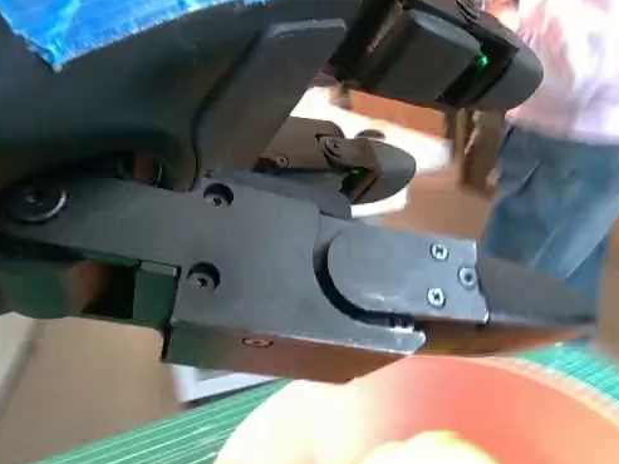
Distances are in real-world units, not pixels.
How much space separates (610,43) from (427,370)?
68.3 cm

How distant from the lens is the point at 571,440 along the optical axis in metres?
0.243

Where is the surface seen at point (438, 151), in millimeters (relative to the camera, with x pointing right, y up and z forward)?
(306, 192, 1148)

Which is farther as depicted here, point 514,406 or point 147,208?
point 514,406

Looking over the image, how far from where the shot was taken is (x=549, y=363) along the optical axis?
0.417 m

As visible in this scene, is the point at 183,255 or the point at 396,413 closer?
the point at 183,255

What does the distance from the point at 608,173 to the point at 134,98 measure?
0.930m

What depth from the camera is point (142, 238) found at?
0.211ft

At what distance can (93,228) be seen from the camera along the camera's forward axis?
6.3 centimetres

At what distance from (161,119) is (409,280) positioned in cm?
4.8

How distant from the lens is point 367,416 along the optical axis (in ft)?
0.901

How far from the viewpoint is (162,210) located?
6.7 centimetres

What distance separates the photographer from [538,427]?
0.845 feet

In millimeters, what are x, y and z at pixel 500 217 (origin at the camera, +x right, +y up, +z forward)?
(370, 28, 938)

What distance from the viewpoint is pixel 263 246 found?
0.071 metres

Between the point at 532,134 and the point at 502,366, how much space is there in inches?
27.90

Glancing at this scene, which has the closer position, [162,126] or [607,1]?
[162,126]

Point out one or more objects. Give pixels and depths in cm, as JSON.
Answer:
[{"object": "blurred bowl", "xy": [598, 433], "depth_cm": 23.2}]
